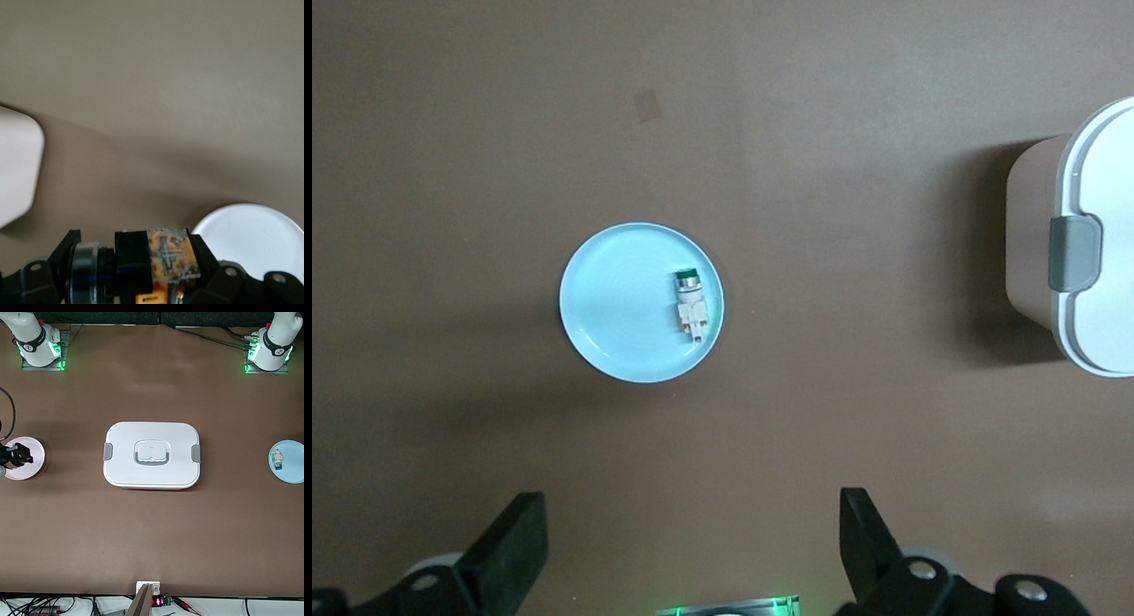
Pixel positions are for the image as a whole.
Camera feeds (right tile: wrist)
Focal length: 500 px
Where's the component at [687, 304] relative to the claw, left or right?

Confirmed: left.

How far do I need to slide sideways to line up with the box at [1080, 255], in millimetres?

Approximately 305 millimetres to the right.

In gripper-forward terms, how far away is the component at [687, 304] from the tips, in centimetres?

38.1 centimetres from the fingertips.

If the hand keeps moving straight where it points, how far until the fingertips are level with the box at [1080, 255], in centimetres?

Estimated 25.6 centimetres.

